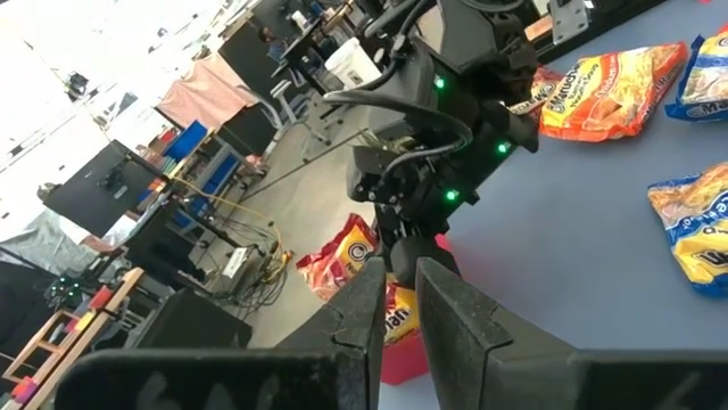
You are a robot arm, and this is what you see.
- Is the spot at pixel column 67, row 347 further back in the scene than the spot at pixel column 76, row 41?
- No.
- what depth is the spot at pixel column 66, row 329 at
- Around 2.53 m.
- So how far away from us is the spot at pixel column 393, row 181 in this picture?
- Around 0.31 m.
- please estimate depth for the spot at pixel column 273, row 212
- Around 4.12 m.
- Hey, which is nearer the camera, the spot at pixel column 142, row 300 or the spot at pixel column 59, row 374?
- The spot at pixel column 59, row 374.
